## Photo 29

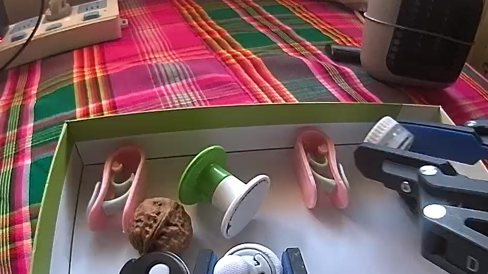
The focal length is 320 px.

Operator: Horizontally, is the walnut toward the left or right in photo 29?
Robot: left
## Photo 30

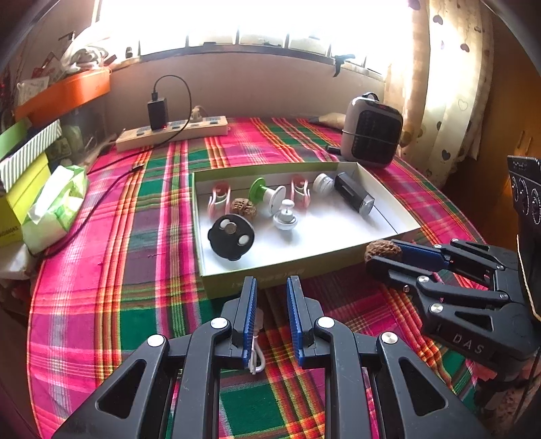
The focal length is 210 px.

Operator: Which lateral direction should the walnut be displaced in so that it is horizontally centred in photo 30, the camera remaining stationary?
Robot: left
